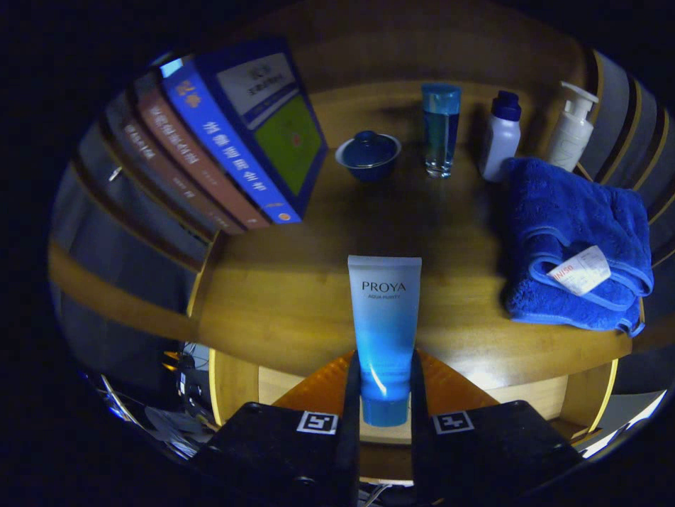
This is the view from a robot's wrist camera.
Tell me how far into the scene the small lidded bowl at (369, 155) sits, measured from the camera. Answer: 8.9 in.
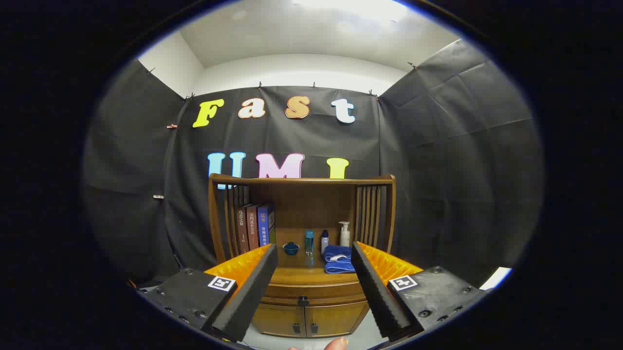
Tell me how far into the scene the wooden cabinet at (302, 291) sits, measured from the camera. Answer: 15.2 in.
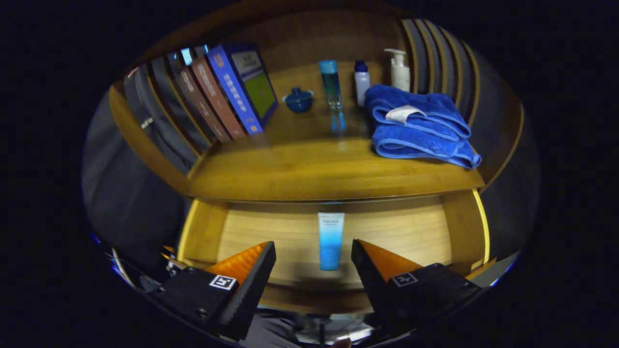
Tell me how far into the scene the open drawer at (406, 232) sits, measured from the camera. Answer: 8.9 in.
